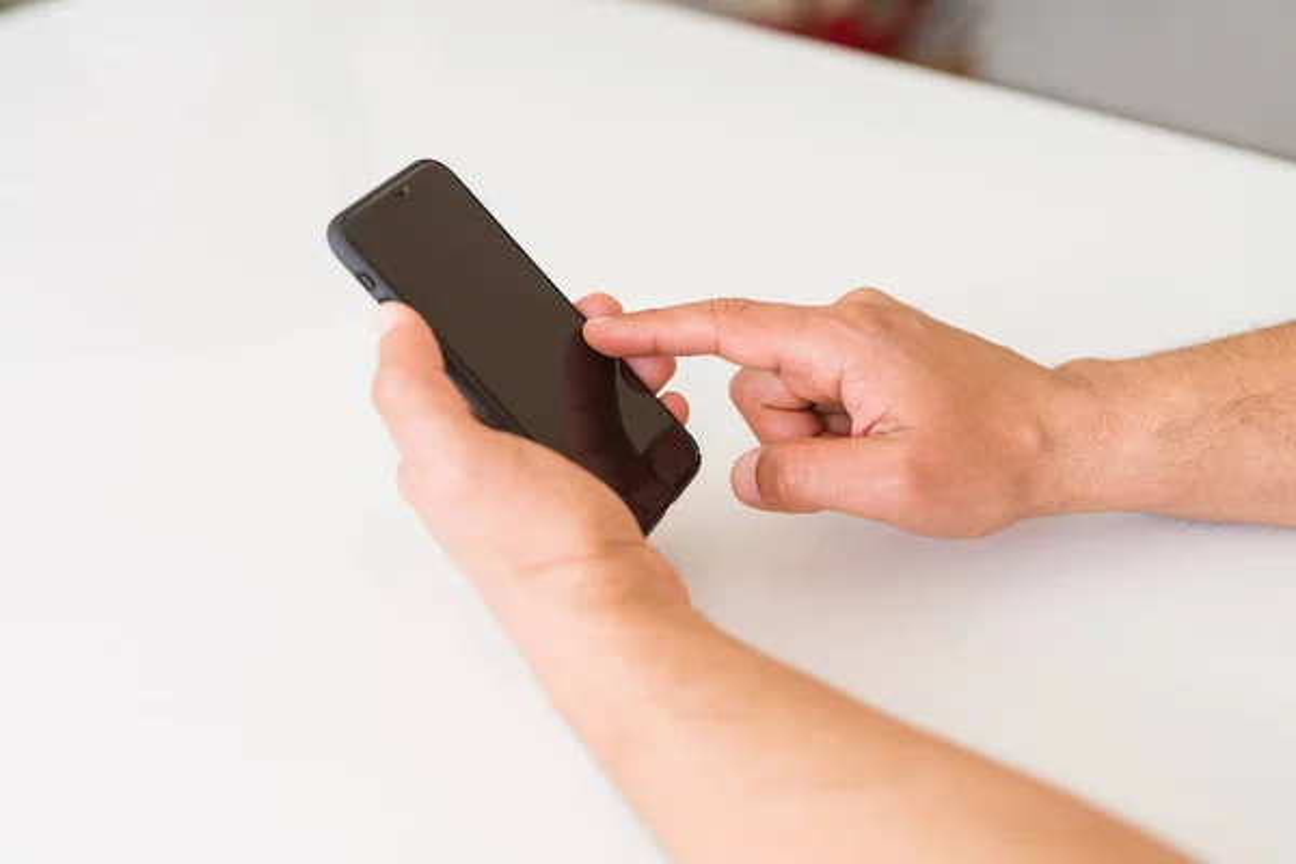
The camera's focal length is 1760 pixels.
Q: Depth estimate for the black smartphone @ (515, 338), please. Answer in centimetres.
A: 53.0 cm
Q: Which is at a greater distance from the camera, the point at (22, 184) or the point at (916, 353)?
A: the point at (22, 184)
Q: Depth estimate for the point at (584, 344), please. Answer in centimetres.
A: 54.4 cm
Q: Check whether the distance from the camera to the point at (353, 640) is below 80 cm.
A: yes
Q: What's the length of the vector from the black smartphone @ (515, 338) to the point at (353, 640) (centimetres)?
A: 10.3 cm
